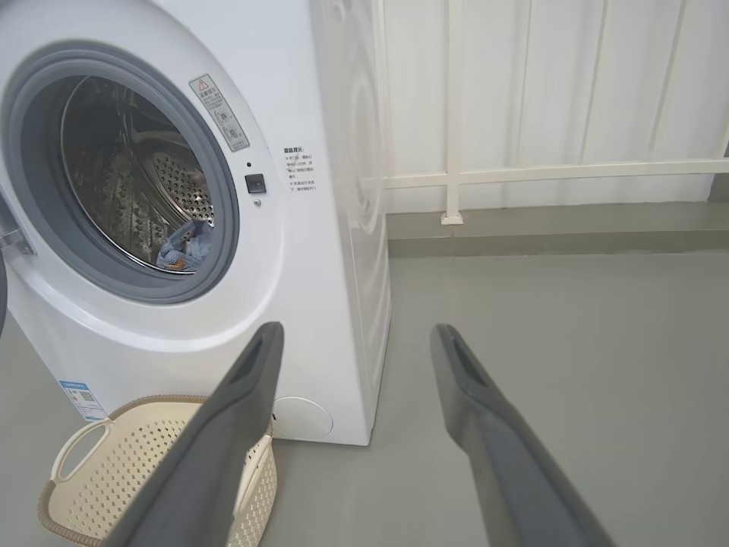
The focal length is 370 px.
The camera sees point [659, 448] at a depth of 58.4 cm.
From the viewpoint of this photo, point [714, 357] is 75.3 cm away.
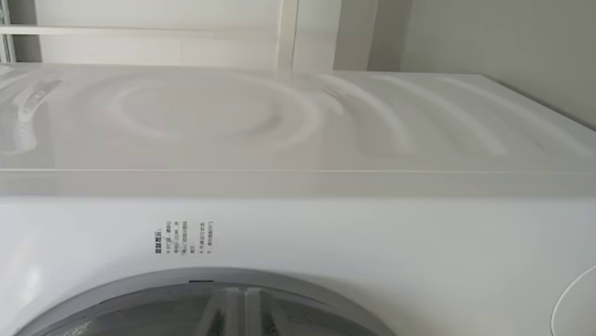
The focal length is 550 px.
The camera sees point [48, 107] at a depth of 56.6 cm.
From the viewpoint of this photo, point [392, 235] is 45.7 cm away.
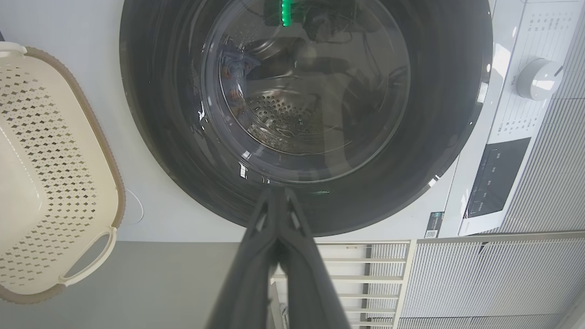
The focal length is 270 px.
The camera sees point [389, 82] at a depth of 38.2 cm.
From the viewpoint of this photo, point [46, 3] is 33.5 cm away.
